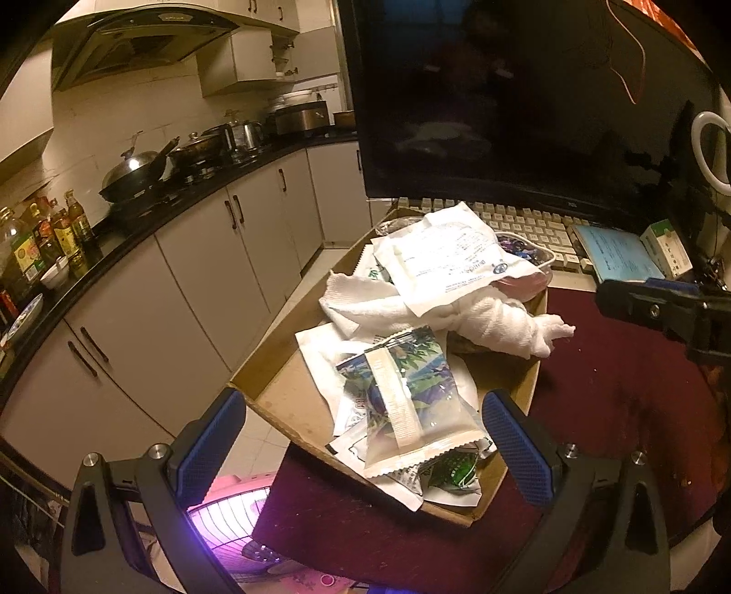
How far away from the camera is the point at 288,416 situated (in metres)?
0.21

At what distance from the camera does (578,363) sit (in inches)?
8.86

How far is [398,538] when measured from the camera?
0.465 ft

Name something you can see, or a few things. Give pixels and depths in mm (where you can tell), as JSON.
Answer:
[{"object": "cardboard box", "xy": [292, 402], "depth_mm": 223}, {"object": "clear snack packet", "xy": [411, 402]}]

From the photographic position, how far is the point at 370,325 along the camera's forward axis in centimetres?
20.3

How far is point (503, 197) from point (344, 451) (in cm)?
43.1

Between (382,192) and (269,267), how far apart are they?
1.00 metres

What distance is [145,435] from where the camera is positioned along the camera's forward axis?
0.63 meters

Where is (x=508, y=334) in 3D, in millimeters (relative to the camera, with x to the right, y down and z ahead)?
(101, 18, 178)

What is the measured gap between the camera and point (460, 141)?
35.1cm

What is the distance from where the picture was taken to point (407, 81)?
299mm

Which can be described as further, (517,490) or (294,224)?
(294,224)

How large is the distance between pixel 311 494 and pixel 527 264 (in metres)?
0.24

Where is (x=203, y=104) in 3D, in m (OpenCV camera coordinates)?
(-0.958, -1.209, 1.132)

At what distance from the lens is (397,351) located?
0.18 m

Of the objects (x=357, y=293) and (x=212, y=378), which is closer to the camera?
(x=357, y=293)

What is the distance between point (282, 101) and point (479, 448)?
6.401 ft
